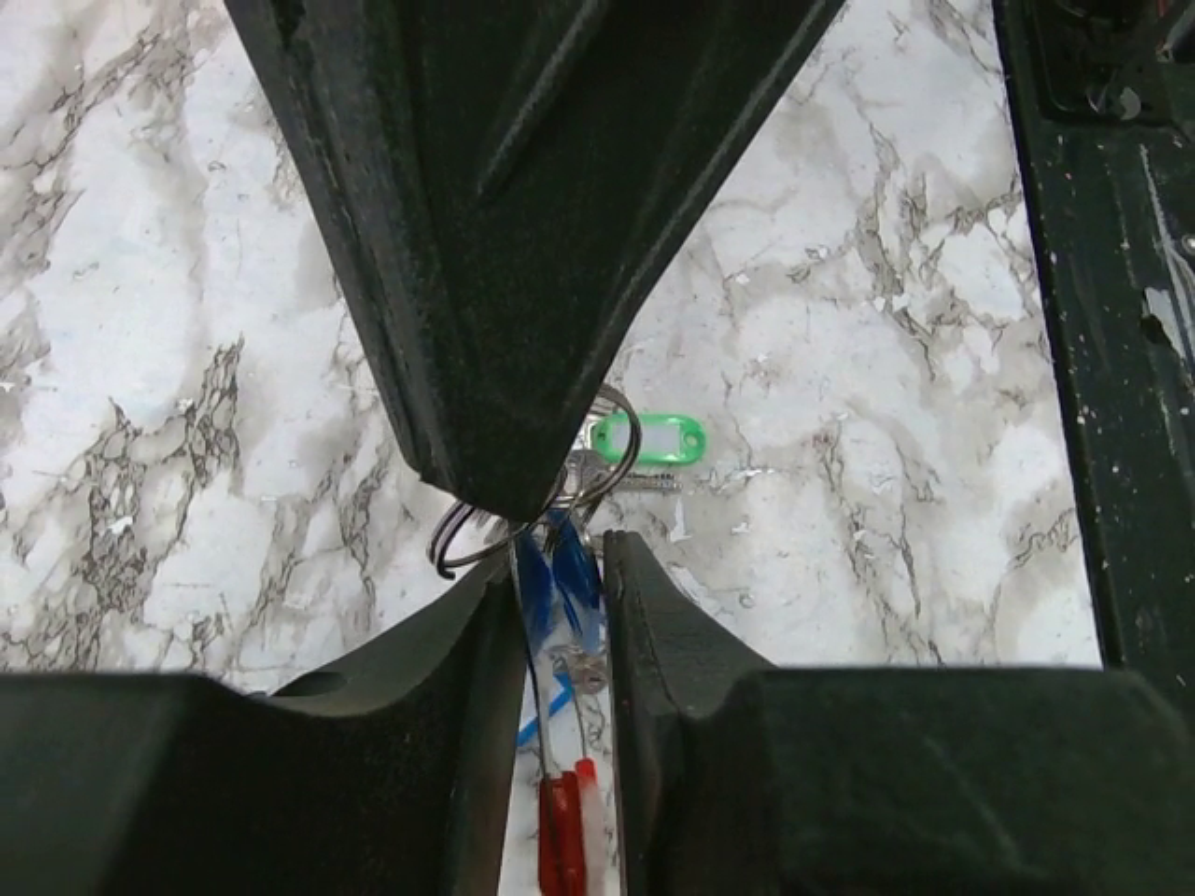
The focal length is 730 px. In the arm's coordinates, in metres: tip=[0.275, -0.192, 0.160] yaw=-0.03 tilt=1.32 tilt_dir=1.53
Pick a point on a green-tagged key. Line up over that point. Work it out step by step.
Green-tagged key: at (674, 439)
Spot straight below the gripper: (568, 548)
Gap right in the image ≈ 0.043 m
Gap up in the image ≈ 0.095 m
Image right, in the arm's axes = (cos(yaw), sin(yaw)) = (cos(-0.03), sin(-0.03)) = (1.000, -0.030)
Image up, in the arm's axes = (-sin(yaw), cos(yaw)) = (0.030, 1.000)
Move = gap right × image right + gap up × image up = 0.043 × (1.000, -0.030) + 0.095 × (0.030, 1.000) = (0.046, 0.094) m
New position = tip + move = (0.275, -0.192) + (0.046, 0.094) = (0.321, -0.098) m
Distance to move = √(0.046² + 0.094²) = 0.105 m
Lined up before moving (within 0.02 m)? 0.105 ≥ 0.02, so no
